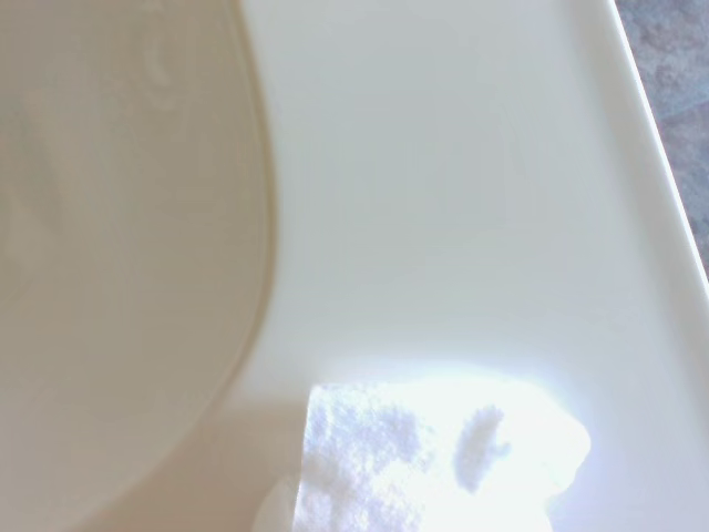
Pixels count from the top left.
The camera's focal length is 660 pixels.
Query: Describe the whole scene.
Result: The photo shows a smooth, pale surface with a large curved basin-like shape on the left. A very bright, white, crumpled piece that looks like tissue lies at the bottom, partly overexposed. A grey-blue mottled surface, possibly floor, shows beyond the edge at the upper right.
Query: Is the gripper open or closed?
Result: It can't be determined, because no gripper fingers or jaws are clearly visible.
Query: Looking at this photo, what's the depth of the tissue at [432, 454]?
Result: About 20.8 cm.
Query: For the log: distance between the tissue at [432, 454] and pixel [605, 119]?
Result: About 13.0 cm.
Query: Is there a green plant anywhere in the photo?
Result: No, there isn't.
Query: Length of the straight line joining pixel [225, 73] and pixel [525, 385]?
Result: About 15.1 cm.
